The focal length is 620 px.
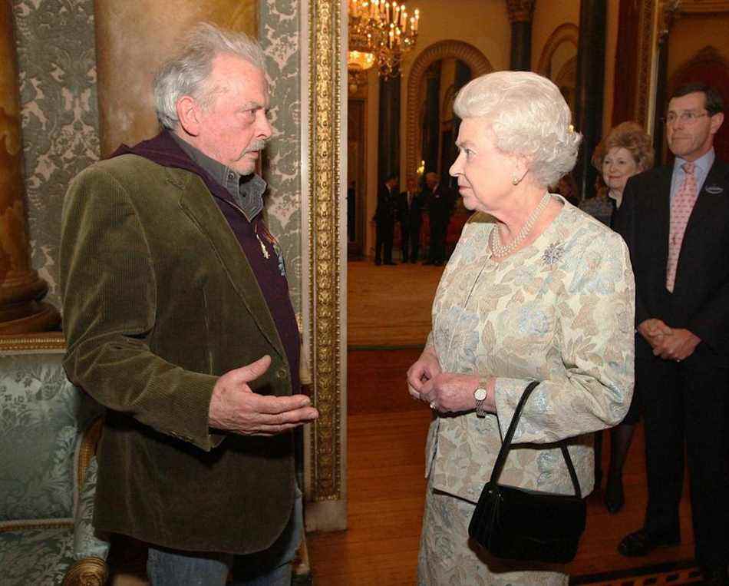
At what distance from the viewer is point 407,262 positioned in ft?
43.9

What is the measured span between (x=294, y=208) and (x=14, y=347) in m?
1.17

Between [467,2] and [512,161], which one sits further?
[467,2]

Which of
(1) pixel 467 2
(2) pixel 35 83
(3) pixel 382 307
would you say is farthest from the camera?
(1) pixel 467 2

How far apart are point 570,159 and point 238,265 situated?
0.80m

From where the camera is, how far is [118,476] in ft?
4.40

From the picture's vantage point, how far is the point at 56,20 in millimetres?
2441

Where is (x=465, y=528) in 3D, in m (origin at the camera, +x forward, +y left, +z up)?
(1.55, -0.25, -0.59)

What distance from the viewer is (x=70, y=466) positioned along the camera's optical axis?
205 cm

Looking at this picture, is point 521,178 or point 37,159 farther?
point 37,159

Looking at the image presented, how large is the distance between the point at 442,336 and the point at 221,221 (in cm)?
63

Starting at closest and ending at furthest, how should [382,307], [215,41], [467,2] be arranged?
[215,41] < [382,307] < [467,2]

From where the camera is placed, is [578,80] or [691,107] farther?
[578,80]

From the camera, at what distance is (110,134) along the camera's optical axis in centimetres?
219

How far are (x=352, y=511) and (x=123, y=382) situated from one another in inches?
88.2

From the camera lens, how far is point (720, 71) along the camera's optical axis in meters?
7.14

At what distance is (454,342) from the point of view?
4.98 feet

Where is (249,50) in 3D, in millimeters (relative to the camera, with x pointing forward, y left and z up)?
(1445, 268, 564)

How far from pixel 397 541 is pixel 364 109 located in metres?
12.4

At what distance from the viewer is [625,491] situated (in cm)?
340

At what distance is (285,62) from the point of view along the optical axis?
8.20ft

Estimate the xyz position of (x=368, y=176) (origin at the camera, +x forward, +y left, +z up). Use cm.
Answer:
(1412, -10, 265)

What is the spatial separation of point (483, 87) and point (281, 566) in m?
1.38
